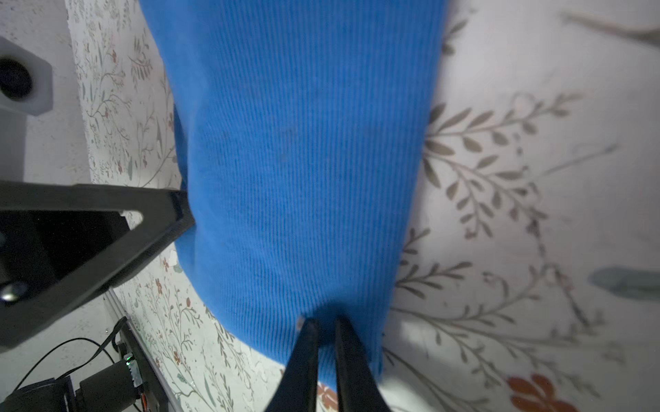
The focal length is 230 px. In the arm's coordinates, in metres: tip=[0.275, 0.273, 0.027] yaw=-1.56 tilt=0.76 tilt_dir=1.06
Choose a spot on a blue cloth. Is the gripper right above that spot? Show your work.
Blue cloth: pixel (303, 82)
Spot straight below the gripper: (326, 331)
Gap right in the image ≈ 0.000 m
Gap up in the image ≈ 0.088 m
Image right, in the arm's axes = (cos(yaw), sin(yaw)) = (cos(-1.56), sin(-1.56)) = (0.011, -1.000)
Image up, in the arm's axes = (-sin(yaw), cos(yaw)) = (1.000, 0.011)
Move = gap right × image right + gap up × image up = 0.000 × (0.011, -1.000) + 0.088 × (1.000, 0.011) = (0.088, 0.001) m
New position = tip + move = (0.275, 0.273) + (0.088, 0.001) = (0.363, 0.274) m
Distance to move = √(0.088² + 0.001²) = 0.088 m
Lined up (within 0.02 m)? 0.088 ≥ 0.02, so no
